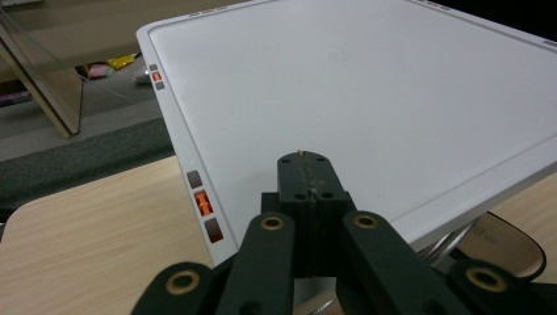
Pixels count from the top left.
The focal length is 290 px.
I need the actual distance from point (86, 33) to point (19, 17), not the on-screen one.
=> Approximately 21.1 cm
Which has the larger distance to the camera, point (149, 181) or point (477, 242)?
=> Point (149, 181)
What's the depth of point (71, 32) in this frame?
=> Approximately 119.4 cm
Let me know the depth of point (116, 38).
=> Approximately 128.1 cm
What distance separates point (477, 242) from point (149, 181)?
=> Approximately 36.2 cm
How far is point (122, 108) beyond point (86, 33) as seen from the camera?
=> Approximately 41.5 cm
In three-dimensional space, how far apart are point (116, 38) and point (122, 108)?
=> Approximately 46.3 cm
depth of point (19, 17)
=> Approximately 109.6 cm
